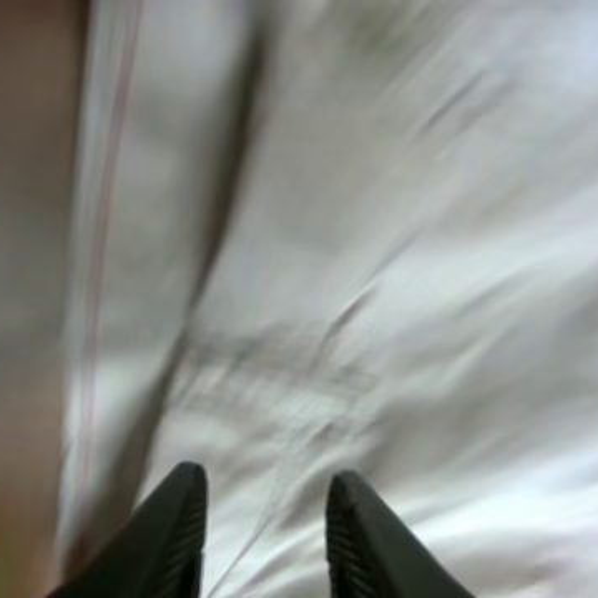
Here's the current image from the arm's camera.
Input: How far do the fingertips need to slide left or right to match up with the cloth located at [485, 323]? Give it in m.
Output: right by 0.077 metres
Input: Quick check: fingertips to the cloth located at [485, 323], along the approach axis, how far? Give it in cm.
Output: around 9.8 centimetres
